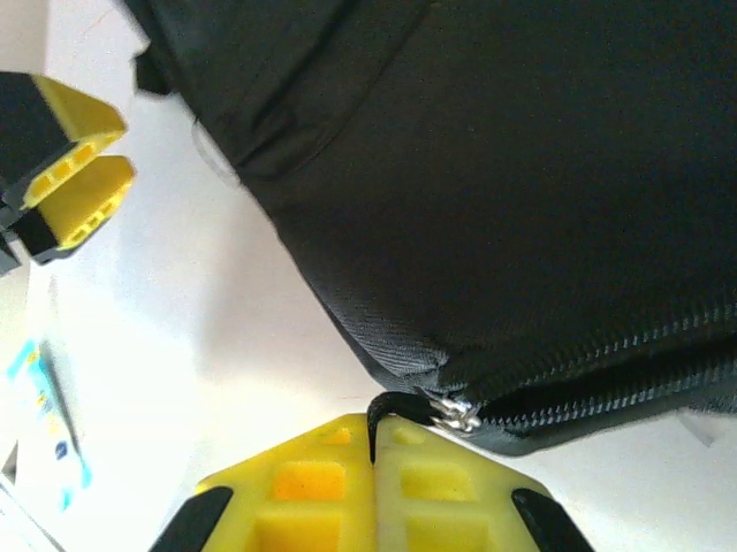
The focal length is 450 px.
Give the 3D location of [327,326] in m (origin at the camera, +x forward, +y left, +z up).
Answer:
(0.271, 0.022, -0.031)

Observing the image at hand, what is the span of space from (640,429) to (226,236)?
0.892 ft

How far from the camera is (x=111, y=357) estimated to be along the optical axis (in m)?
0.41

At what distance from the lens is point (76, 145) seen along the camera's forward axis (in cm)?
19.9

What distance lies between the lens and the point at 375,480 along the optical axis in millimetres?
66

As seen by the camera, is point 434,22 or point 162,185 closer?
point 434,22

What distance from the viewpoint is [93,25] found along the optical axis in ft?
1.46

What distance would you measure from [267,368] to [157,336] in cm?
13.1

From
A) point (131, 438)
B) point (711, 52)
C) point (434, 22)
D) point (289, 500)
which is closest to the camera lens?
point (289, 500)

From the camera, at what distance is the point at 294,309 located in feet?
0.94

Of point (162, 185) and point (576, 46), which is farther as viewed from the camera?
point (162, 185)

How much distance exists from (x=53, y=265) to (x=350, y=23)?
0.43 meters

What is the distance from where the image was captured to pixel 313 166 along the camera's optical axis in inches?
10.56

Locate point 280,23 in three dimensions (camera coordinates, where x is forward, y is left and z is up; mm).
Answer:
(263, 50, 147)

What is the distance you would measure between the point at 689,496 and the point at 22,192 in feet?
0.97

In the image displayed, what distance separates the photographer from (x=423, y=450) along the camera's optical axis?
75 millimetres

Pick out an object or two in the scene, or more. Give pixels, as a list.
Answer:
- silver slider (456, 412)

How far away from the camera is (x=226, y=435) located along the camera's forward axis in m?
0.32
